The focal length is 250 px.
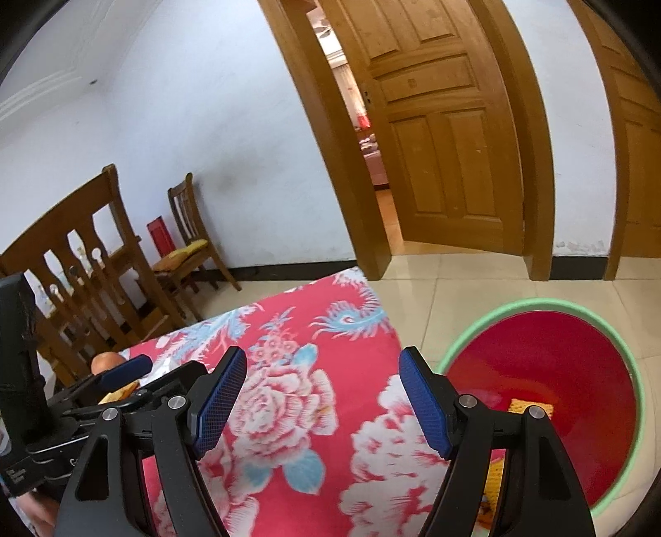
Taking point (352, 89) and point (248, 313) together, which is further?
point (352, 89)

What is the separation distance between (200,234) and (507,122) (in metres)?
1.879

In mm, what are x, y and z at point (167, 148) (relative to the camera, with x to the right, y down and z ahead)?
(-1148, -981, 1411)

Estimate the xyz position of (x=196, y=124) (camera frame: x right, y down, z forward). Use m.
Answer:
(-0.788, -0.976, 1.210)

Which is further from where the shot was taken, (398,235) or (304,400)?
(398,235)

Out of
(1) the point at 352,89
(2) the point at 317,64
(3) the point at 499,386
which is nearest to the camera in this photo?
(3) the point at 499,386

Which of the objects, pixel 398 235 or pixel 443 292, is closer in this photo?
pixel 443 292

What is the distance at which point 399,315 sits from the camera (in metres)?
1.073

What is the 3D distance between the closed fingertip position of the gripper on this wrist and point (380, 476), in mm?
103

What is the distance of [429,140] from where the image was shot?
3.530 ft

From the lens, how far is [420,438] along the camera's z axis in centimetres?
14.9

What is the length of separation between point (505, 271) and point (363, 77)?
1262mm

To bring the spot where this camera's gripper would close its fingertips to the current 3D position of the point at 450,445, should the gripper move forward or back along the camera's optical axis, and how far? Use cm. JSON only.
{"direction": "back", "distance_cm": 7.1}

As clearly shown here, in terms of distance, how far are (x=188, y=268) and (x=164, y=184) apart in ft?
2.652

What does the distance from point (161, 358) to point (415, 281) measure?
114.8 cm

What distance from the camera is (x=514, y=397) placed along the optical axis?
10.58 inches

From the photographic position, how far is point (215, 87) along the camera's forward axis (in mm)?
1010

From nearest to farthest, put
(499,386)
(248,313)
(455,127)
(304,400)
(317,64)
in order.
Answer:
(304,400)
(499,386)
(248,313)
(317,64)
(455,127)

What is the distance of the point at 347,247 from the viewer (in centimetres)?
130.9

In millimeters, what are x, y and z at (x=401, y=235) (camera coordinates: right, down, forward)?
(530, -326, 1687)

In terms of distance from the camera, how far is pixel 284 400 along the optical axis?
0.221m

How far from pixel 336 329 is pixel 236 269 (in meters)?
1.732

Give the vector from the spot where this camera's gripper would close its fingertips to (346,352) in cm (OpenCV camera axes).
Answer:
(2.1, 3.4, 12.0)

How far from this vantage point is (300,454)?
0.167 meters

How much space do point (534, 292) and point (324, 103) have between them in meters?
1.226

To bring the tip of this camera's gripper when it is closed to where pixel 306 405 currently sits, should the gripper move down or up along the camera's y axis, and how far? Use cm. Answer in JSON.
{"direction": "down", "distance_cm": 7.3}

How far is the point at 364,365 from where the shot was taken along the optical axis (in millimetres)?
228
